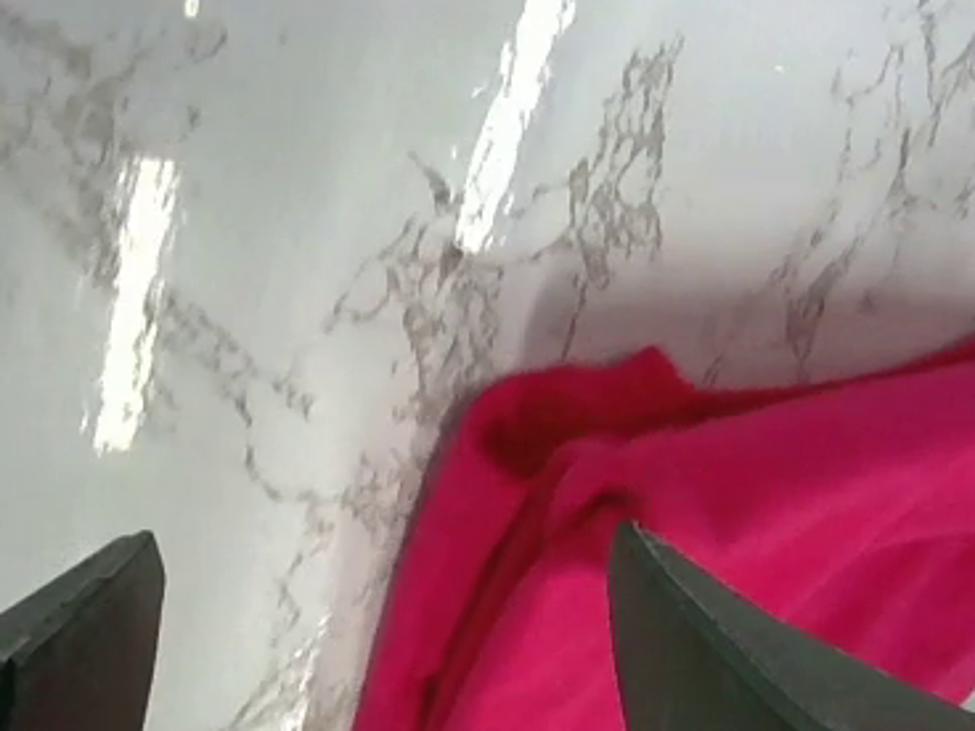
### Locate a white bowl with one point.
This photo doesn't show any white bowl.

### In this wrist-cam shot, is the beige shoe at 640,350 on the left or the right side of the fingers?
I don't see the beige shoe anywhere in the frame.

### Locate the crimson t-shirt and estimate the distance from the camera (inches).
777,549, 8 inches

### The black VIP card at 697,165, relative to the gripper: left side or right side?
I don't see a black VIP card.

